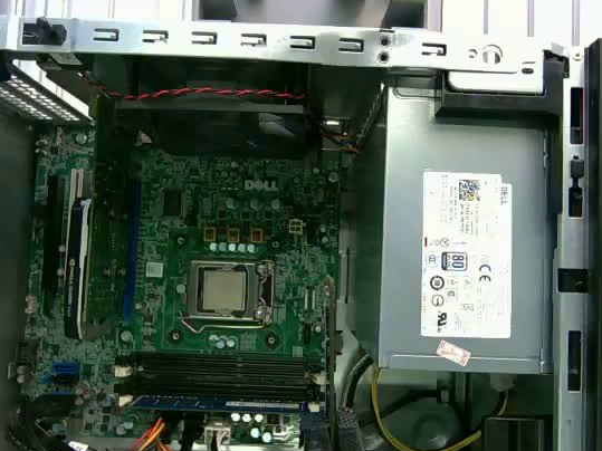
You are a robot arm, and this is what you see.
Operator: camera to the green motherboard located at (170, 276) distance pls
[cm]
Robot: 34.6
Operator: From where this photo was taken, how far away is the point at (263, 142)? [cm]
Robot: 27.3
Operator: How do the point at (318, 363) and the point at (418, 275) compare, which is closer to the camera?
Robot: point at (418, 275)
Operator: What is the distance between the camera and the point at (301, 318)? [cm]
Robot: 34.4
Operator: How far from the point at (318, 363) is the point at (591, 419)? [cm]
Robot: 18.7
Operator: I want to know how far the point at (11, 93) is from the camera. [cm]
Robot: 29.2
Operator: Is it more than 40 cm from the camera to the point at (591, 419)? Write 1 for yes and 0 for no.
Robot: 0
